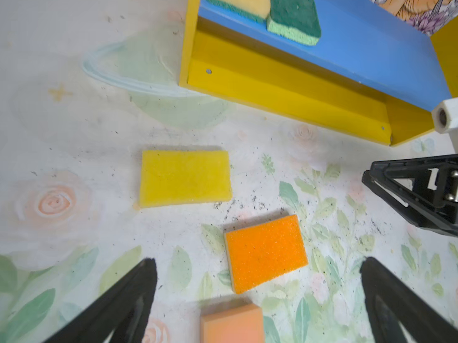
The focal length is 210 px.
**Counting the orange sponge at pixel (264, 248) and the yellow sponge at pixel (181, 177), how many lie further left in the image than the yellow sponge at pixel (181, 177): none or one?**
none

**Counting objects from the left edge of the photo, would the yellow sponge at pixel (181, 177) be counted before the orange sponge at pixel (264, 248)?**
yes

